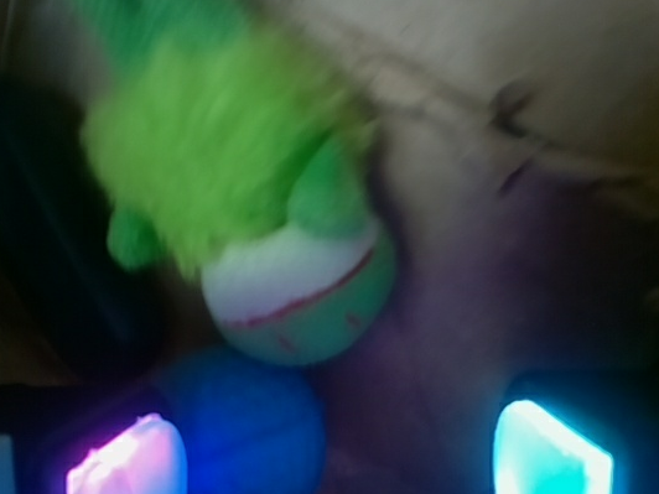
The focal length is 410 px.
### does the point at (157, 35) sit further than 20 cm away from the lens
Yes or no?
no

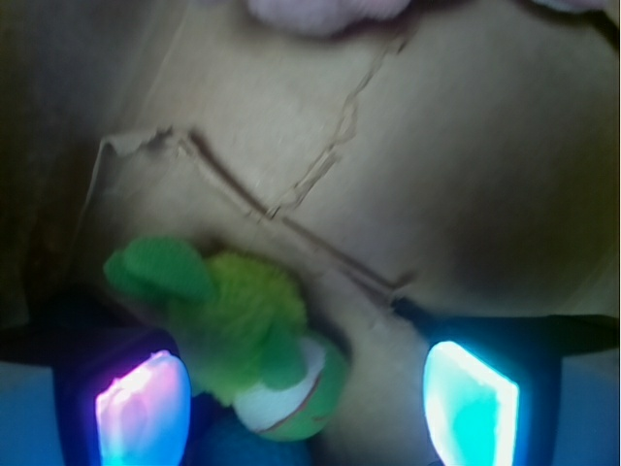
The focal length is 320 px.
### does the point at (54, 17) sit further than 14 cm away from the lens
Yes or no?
no

